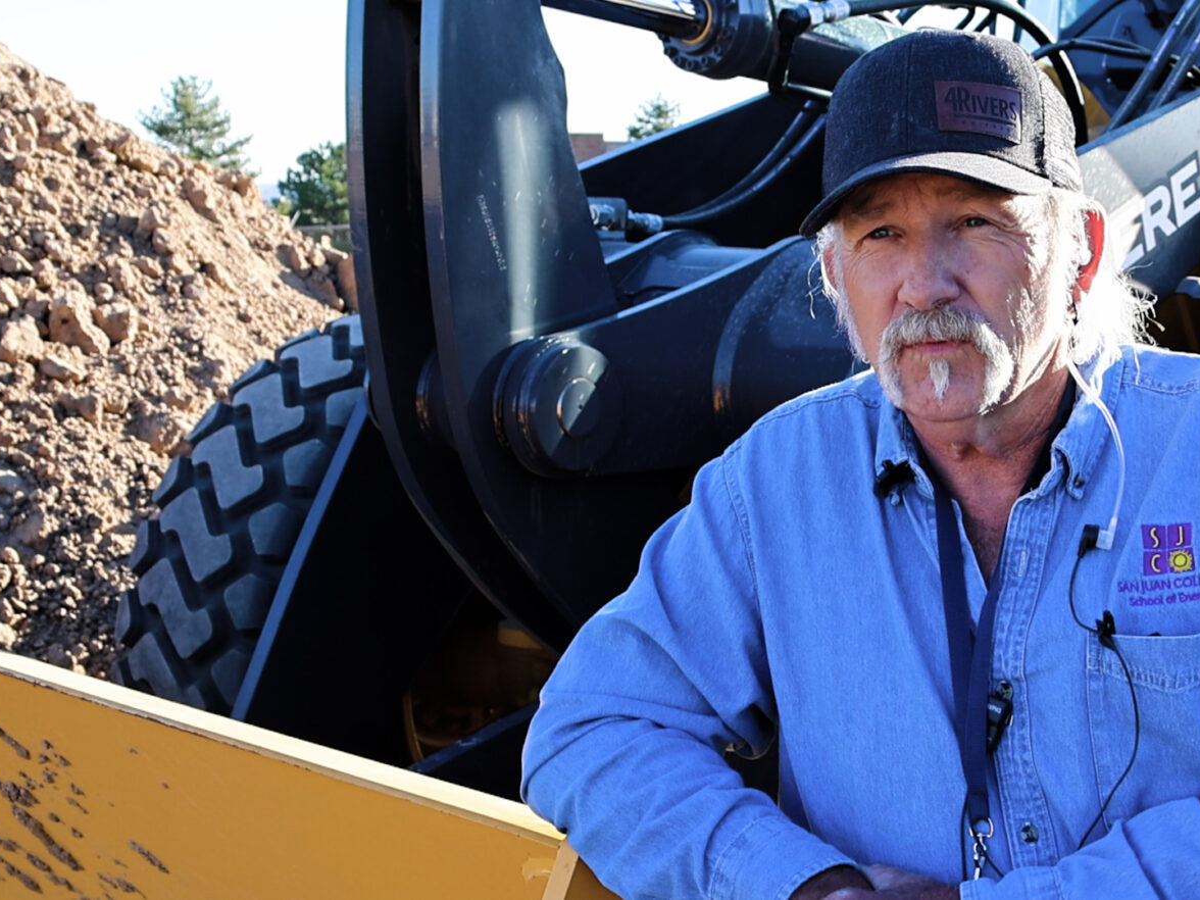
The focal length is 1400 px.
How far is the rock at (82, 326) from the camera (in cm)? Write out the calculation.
Edges: (83, 293), (83, 350)
Real size ≈ 27.6 cm
Apparent size = 350 − 293 = 57 px
Distance = focal length × real size / apparent size = 1400 × 27.6 / 57 = 677.9 cm
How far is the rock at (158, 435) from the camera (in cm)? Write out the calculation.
Edges: (141, 416), (180, 445)
Real size ≈ 21.9 cm
Apparent size = √((180 − 141)² + (445 − 416)²) = 49 px
Distance = focal length × real size / apparent size = 1400 × 21.9 / 49 = 625.7 cm
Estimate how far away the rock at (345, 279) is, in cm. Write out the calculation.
Edges: (344, 257), (350, 310)
Real size ≈ 36.7 cm
Apparent size = √((350 − 344)² + (310 − 257)²) = 53 px
Distance = focal length × real size / apparent size = 1400 × 36.7 / 53 = 969.4 cm
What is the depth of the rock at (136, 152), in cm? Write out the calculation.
Edges: (116, 141), (158, 171)
Real size ≈ 31.1 cm
Apparent size = √((158 − 116)² + (171 − 141)²) = 52 px
Distance = focal length × real size / apparent size = 1400 × 31.1 / 52 = 837.3 cm
